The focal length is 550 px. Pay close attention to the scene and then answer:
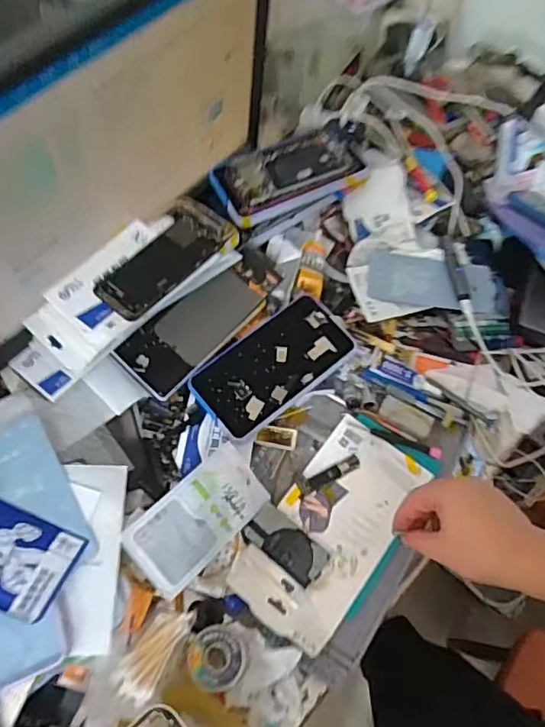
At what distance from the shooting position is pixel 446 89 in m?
0.826

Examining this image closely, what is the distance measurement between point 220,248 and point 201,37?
0.679 feet

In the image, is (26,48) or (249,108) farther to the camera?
(249,108)

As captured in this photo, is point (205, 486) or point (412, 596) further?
point (412, 596)

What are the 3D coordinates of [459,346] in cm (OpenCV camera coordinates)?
(23.2, -2.1, 68.1)

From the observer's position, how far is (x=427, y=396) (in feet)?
2.139

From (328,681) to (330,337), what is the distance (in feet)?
1.187

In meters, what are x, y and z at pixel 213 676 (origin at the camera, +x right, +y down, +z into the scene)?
(-0.055, 0.289, 0.509)

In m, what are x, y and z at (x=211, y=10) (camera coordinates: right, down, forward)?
(-0.058, -0.338, 0.527)

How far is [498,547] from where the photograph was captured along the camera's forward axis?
434mm

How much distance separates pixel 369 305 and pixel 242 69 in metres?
0.305

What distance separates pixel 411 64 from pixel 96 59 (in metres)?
0.589

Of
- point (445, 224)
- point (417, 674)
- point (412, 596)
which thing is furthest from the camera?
point (412, 596)

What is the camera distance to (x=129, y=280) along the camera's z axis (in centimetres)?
59.5

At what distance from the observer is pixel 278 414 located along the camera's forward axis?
62.2cm

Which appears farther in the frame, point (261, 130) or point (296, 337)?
point (261, 130)

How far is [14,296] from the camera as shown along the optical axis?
0.556 metres

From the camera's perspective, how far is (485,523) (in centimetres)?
44.8

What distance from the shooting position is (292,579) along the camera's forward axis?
0.563 meters

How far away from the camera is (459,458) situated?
2.076 ft

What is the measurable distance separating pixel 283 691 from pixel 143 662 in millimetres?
139

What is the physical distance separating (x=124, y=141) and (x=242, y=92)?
175mm

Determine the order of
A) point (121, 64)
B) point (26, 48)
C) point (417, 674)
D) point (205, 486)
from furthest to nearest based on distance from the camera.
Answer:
point (417, 674) > point (205, 486) > point (121, 64) > point (26, 48)
